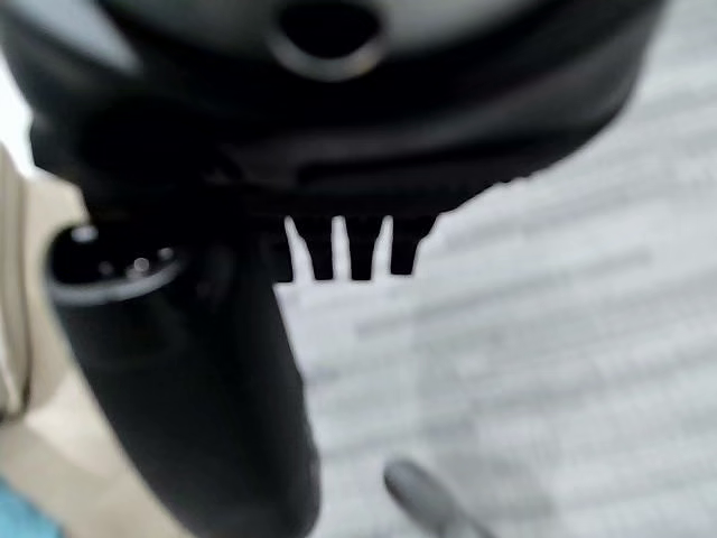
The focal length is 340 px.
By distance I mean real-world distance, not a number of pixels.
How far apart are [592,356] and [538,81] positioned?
0.68m

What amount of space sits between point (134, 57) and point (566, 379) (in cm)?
69.2

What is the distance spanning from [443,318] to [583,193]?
38.4cm

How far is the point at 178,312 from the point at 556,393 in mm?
666

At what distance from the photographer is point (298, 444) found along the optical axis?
0.252 ft

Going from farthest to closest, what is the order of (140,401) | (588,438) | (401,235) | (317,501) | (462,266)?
(462,266), (588,438), (401,235), (317,501), (140,401)

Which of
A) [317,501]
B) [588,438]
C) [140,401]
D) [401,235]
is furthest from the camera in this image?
[588,438]

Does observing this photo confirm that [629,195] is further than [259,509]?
Yes

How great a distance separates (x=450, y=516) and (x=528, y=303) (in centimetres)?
38.9

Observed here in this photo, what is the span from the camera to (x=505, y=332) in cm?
62.8

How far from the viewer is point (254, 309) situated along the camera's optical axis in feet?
0.22

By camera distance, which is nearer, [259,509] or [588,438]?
[259,509]

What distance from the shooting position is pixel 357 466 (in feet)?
1.99

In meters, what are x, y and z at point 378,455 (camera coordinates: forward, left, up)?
(0.606, -0.036, -0.313)

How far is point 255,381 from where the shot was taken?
6.7cm

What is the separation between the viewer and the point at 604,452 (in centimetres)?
53.6

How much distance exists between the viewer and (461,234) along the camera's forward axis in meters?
0.72

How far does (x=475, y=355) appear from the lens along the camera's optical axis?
2.051 feet

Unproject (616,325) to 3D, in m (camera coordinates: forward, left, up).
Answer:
(0.594, -0.454, -0.079)

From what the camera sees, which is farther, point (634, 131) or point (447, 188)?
point (634, 131)

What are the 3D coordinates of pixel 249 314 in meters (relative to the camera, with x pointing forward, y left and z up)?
(0.065, 0.021, -0.007)

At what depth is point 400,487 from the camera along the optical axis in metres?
0.58
